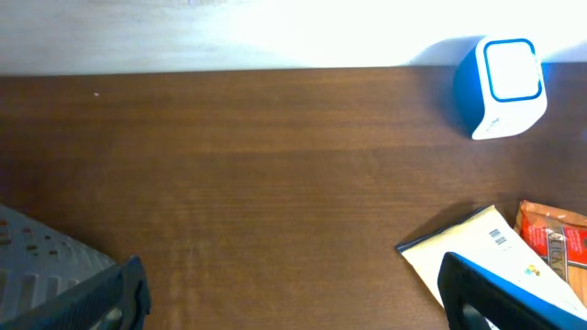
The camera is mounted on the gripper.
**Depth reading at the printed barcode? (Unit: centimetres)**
34.9 cm

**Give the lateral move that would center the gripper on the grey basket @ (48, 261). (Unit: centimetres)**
18.2 cm to the left

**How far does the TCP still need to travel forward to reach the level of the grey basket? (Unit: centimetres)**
9.3 cm

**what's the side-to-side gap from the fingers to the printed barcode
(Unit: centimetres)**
23.9 cm to the right

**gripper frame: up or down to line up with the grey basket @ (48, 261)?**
down

